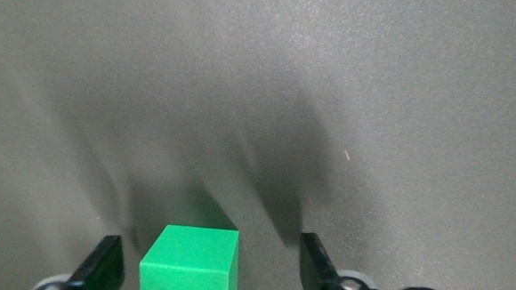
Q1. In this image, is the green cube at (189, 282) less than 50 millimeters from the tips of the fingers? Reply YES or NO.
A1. YES.

